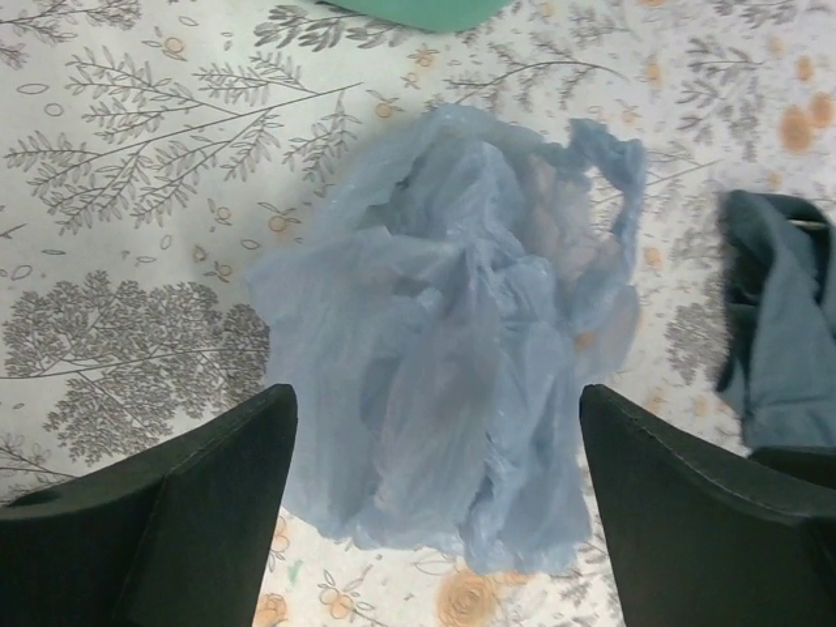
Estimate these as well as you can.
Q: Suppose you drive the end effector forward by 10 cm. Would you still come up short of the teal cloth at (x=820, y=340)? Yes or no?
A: yes
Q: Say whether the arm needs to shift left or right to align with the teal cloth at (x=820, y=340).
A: Right, that's it.
